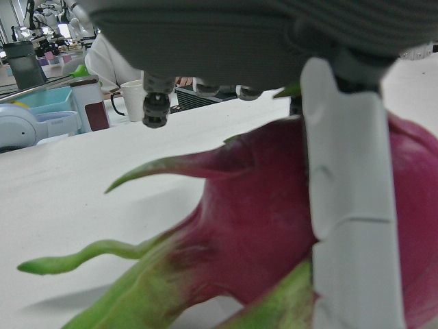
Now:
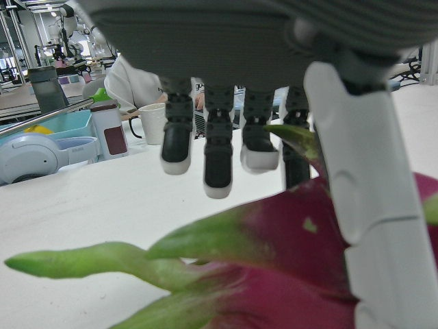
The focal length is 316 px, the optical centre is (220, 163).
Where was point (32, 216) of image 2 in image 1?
[10, 184]
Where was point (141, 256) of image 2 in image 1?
moved
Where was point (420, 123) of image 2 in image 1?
[398, 93]
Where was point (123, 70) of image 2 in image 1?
[105, 48]
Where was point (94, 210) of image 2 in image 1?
[74, 178]
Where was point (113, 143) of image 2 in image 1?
[94, 119]
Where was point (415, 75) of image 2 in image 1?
hidden
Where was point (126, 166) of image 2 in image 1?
[108, 137]
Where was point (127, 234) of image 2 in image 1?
[108, 198]
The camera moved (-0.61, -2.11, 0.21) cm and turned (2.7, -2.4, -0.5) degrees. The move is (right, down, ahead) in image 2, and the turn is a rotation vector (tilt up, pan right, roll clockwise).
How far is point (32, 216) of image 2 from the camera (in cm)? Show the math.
Match in image 1: (10, 184)
Lens distortion: small
With the camera's turn undone = (10, 184) rotated by (-2.7, 2.4, 0.5) degrees = (28, 197)
Disparity in y = 197 - 216 = -19 px
Pixels from centre = 197 - 163 = 34 px
Depth = (focal length * move down - pixels from centre * move ahead) / disparity = (316 * (-2.11) - 34 * 0.21) / (-19) = (-666.76 - 7.14) / (-19) = -673.9 / (-19) = 35.5 cm
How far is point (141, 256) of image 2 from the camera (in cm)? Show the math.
Match in image 1: it moved, so can't triangulate
Depth by eye: about 14.3 cm
